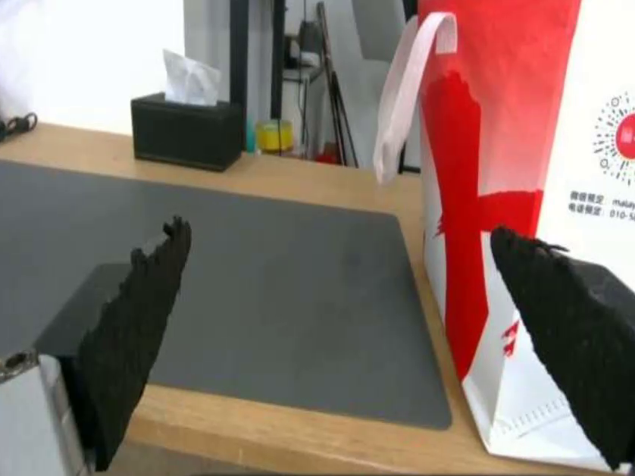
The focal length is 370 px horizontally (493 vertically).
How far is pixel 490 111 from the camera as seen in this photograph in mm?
272

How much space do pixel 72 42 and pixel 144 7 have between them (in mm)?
208

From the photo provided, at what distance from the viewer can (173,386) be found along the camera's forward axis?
32.7 centimetres

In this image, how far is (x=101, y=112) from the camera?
0.934 metres

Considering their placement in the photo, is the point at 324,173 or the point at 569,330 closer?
the point at 569,330

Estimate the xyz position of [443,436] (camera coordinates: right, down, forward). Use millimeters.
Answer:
(108, 127, 316)

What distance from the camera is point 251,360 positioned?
361 millimetres

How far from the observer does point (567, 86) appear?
23.5 centimetres

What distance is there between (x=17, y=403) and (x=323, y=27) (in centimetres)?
287.1

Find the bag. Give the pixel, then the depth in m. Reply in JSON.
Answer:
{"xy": [555, 136], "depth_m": 0.241}

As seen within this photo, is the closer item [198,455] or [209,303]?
[198,455]

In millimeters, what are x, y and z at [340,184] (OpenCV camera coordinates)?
(48, -83, 773)

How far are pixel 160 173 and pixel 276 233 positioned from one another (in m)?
0.307

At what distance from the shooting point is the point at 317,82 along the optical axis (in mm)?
2621

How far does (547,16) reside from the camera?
0.238 metres

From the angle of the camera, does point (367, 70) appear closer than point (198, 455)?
No

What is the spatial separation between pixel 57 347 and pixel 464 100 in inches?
11.59

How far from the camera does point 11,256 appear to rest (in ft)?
1.479
